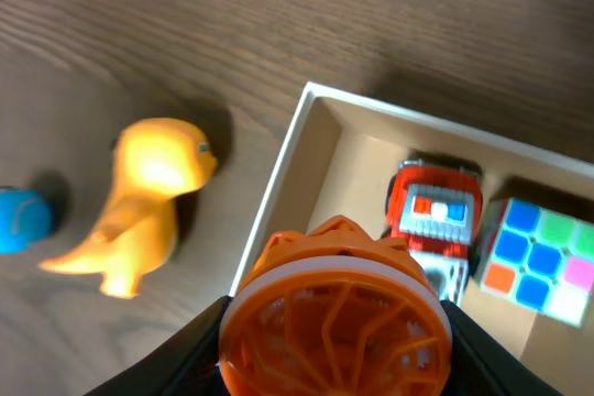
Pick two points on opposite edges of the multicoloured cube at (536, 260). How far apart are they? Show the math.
Real size ≈ 5.7 cm
Endpoints: (522, 305), (553, 211)
Size in the image = √((553 − 522)² + (305 − 211)²) = 99 px
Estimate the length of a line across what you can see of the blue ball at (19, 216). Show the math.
Real size ≈ 5.3 cm
Endpoints: (19, 189), (19, 251)
Size in the image = 251 − 189 = 62 px
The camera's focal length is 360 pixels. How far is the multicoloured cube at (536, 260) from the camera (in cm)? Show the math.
Depth = focal length × real size ÷ size in the image = 360 × 5.7 ÷ 99 = 20.7 cm
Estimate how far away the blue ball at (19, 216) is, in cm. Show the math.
Depth = focal length × real size ÷ size in the image = 360 × 5.3 ÷ 62 = 30.8 cm
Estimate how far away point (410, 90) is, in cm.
27.8
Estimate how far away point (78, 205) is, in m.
0.34
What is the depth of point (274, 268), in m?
0.08
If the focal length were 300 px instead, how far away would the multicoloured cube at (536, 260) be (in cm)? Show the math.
Depth = focal length × real size ÷ size in the image = 300 × 5.7 ÷ 99 = 17.3 cm
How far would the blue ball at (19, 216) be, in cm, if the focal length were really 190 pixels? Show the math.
Depth = focal length × real size ÷ size in the image = 190 × 5.3 ÷ 62 = 16.2 cm
